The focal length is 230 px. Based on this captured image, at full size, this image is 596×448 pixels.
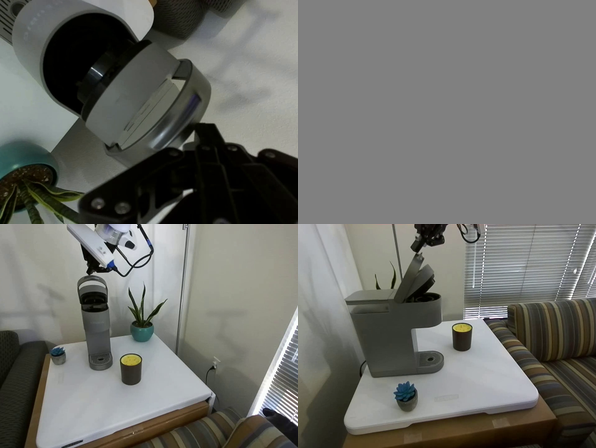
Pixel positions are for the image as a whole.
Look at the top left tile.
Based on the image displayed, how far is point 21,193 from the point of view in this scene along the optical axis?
0.486 m

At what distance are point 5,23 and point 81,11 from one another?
28.9 centimetres

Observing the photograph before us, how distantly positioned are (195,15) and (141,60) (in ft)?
2.353

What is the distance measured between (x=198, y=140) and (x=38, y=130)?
0.531 m

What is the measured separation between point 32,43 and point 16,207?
0.448 meters

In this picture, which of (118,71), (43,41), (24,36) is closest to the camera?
(118,71)

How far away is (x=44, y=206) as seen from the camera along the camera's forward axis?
1.526 ft

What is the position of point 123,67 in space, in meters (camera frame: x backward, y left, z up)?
(-0.174, 0.019, 0.034)

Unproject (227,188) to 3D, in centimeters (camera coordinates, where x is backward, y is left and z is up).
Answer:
(-8.6, -3.0, -3.0)

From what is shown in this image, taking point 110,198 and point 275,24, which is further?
point 275,24

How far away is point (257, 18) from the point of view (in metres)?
0.760

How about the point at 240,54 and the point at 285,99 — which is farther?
the point at 240,54

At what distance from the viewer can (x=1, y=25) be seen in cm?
41.4

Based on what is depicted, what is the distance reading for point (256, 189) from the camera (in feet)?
0.282

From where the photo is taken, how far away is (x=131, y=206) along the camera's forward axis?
87mm

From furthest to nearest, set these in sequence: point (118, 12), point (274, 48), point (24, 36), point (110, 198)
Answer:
point (274, 48) → point (118, 12) → point (24, 36) → point (110, 198)

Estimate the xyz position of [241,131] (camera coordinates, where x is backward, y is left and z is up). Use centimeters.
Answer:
(-65.7, -27.4, -5.9)

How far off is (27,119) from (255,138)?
592 millimetres

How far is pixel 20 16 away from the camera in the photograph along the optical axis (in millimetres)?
256

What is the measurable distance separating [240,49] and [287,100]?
0.777 feet

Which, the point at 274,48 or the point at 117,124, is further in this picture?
the point at 274,48

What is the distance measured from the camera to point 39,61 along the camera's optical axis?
0.211 meters

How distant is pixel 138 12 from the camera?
1.926 ft
